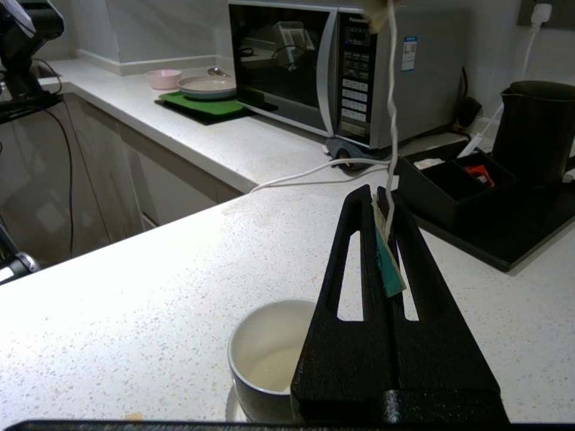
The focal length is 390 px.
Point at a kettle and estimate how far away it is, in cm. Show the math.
Location: (540, 135)
Endpoints: (542, 186), (558, 83)
Size in the image = sqrt((558 - 542)^2 + (186 - 83)^2) = 104 px
Actual size ≈ 16.5 cm
Depth = focal length * actual size / size in the image = 390 * 16.5 / 104 = 61.9 cm
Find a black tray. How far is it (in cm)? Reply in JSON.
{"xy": [514, 230], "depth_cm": 57.6}
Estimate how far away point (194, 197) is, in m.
0.956
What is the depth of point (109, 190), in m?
1.425
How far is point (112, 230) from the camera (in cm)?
150.9
